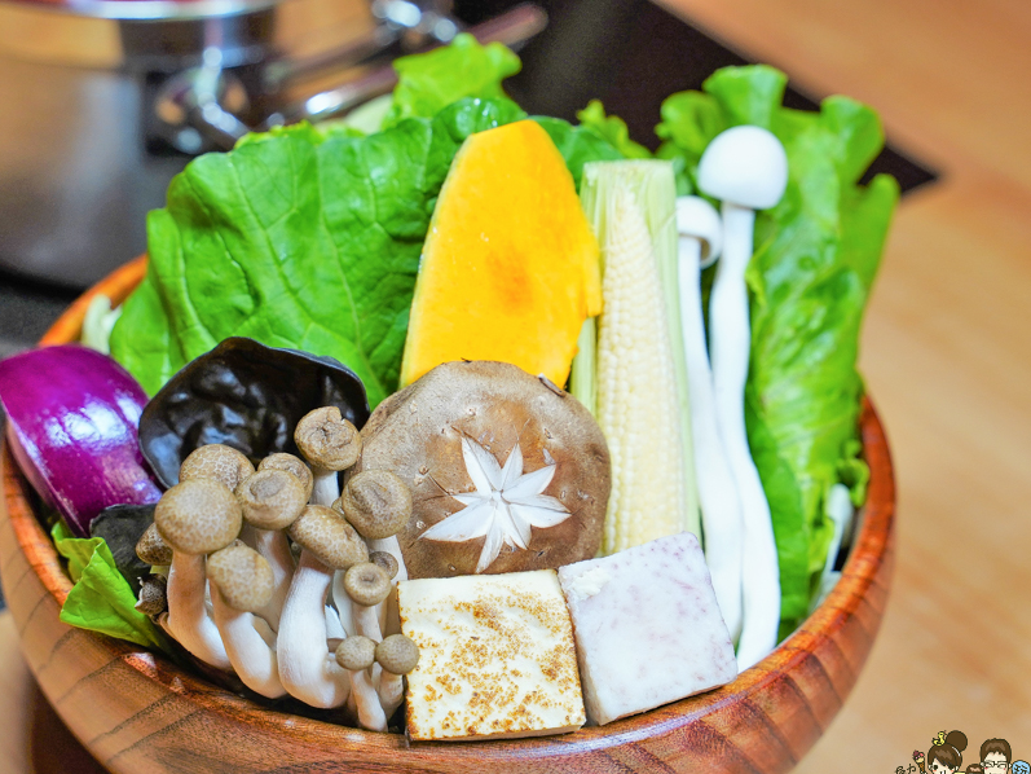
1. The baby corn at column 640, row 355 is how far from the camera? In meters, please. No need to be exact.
around 0.31 meters
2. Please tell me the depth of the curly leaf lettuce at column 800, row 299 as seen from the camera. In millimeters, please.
around 349 millimeters
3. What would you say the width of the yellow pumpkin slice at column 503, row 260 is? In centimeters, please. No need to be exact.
around 5 centimeters
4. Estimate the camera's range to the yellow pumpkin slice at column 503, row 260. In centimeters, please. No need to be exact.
around 29 centimeters
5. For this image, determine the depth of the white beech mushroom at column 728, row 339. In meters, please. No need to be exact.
around 0.33 meters
